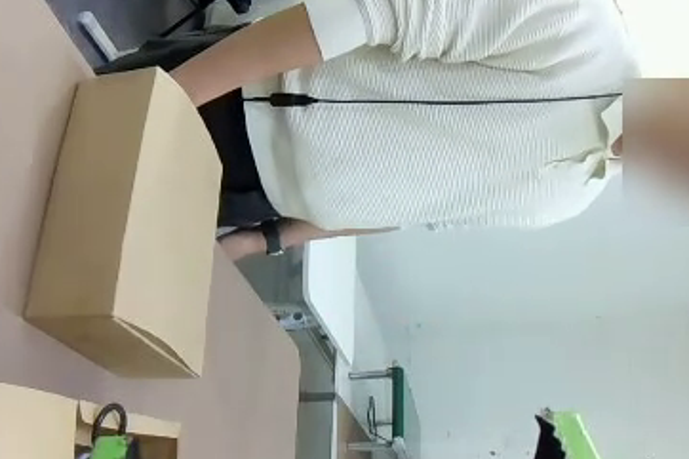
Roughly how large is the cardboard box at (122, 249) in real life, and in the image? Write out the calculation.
Actual span ≈ 28.1 cm
Edges: (111, 371), (140, 71)
Span in pixels = √((140 - 111)² + (371 - 71)²) = 301 px
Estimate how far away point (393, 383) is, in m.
2.356
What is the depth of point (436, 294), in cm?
372.9
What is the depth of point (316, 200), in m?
1.019
